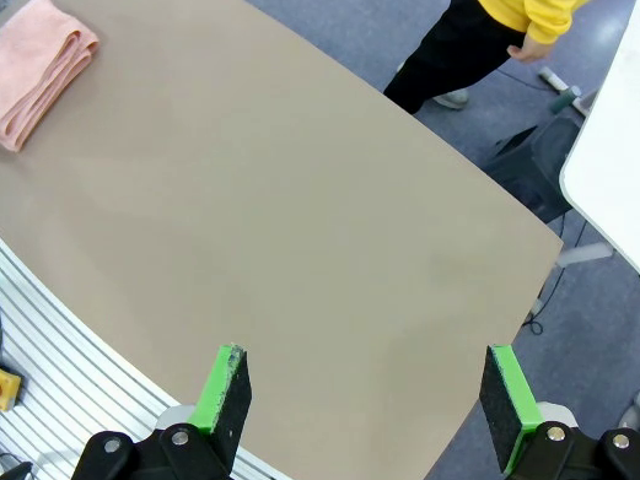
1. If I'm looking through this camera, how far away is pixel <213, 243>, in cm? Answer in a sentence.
Pixel <213, 243> sits 66.4 centimeters from the camera.
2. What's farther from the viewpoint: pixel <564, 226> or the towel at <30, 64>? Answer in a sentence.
Of pixel <564, 226> and the towel at <30, 64>, the more remote from the camera is pixel <564, 226>.
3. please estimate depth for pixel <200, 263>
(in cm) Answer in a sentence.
The distance from the camera to pixel <200, 263> is 65.7 centimeters.
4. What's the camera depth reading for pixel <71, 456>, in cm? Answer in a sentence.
Pixel <71, 456> sits 70.8 centimeters from the camera.
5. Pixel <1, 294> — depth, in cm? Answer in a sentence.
The distance between the lens and pixel <1, 294> is 74.1 centimeters.
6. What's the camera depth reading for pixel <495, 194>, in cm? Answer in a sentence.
The camera's distance to pixel <495, 194> comes out to 72.9 centimeters.
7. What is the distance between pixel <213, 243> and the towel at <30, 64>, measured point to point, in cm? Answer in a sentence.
The estimated distance from the towel at <30, 64> to pixel <213, 243> is 46.1 centimeters.
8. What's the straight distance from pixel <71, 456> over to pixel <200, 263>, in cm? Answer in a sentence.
Going straight from pixel <71, 456> to pixel <200, 263> covers 49.9 centimeters.
